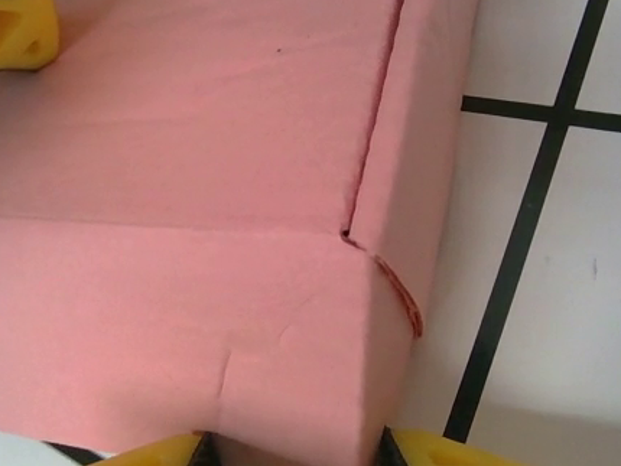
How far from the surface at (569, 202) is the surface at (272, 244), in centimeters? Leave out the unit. 5.9
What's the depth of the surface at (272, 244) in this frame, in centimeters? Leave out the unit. 8.6
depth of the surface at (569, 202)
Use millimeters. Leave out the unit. 108
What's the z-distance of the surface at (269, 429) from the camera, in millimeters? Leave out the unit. 83
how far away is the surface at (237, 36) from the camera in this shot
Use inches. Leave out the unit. 4.0
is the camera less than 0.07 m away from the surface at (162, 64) no
